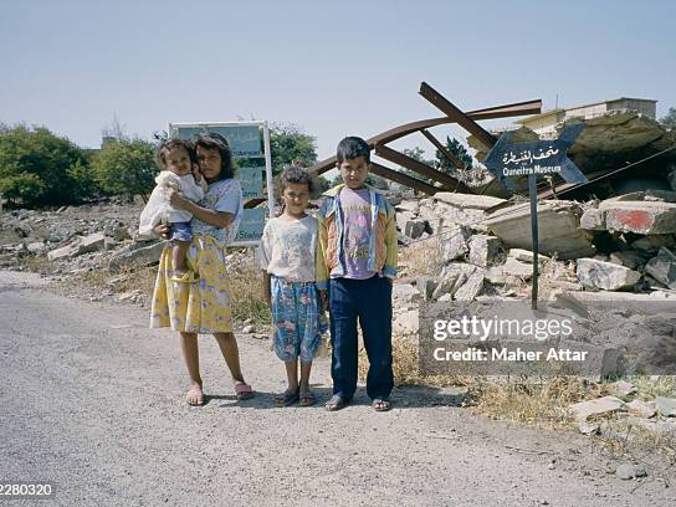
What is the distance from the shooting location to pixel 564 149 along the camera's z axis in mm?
4457

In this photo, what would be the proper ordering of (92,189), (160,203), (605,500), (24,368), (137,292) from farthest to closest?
1. (92,189)
2. (137,292)
3. (24,368)
4. (160,203)
5. (605,500)

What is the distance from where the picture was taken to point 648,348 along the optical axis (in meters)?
3.90

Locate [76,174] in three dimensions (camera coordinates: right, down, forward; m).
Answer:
(-16.51, -4.98, 34.42)

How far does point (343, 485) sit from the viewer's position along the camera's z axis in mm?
2543

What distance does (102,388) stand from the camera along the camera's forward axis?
3.92m

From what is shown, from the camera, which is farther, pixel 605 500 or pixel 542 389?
pixel 542 389

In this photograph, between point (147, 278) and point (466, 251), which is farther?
point (147, 278)

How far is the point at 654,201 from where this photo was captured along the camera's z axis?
18.5 ft

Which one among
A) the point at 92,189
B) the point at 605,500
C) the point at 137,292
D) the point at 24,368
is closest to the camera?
the point at 605,500

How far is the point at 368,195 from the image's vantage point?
136 inches

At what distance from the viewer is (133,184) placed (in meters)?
33.6

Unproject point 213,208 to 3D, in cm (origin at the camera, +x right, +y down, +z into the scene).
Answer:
(-81, -29, 352)

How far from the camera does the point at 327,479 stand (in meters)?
2.60

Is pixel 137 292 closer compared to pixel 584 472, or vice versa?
pixel 584 472

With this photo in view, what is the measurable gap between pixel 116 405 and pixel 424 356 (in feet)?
7.28

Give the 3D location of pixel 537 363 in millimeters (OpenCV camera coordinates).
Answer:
(1444, 796, 3868)

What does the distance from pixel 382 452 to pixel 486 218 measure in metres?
4.07

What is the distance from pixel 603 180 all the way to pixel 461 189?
1.95 m

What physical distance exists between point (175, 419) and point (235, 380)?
0.52 meters

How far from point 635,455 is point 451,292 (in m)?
2.74

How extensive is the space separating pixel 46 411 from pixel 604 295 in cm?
445

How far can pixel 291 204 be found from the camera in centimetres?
350
